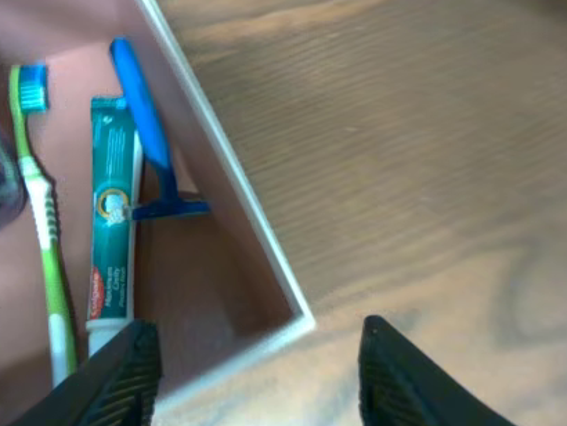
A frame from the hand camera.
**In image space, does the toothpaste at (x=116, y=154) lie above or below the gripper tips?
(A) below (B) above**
(B) above

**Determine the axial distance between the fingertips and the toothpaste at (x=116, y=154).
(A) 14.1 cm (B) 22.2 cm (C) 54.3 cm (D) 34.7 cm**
(A) 14.1 cm

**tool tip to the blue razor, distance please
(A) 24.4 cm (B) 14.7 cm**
(B) 14.7 cm

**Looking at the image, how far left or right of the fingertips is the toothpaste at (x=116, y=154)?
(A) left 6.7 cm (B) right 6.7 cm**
(A) left 6.7 cm

